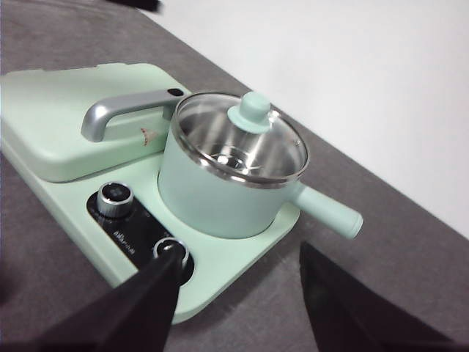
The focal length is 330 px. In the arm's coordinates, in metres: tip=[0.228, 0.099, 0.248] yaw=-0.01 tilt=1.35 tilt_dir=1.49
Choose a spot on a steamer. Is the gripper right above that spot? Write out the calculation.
Steamer: at (219, 193)
Going straight down, the gripper lands: below the picture
Gap right in the picture ~ 0.012 m
Gap up in the picture ~ 0.168 m
Picture right, in the arm's axes = (cos(yaw), sin(yaw)) = (cos(-0.01), sin(-0.01)) = (1.000, -0.010)
Picture up, in the arm's axes = (-sin(yaw), cos(yaw)) = (0.010, 1.000)
Move = gap right * picture right + gap up * picture up = 0.012 * (1.000, -0.010) + 0.168 * (0.010, 1.000) = (0.014, 0.168) m
Goal = tip + move = (0.228, 0.099) + (0.014, 0.168) = (0.242, 0.267) m
Length of the move = sqrt(0.014**2 + 0.168**2) = 0.169 m
Lined up (within 0.02 m)? 0.169 >= 0.02, so no
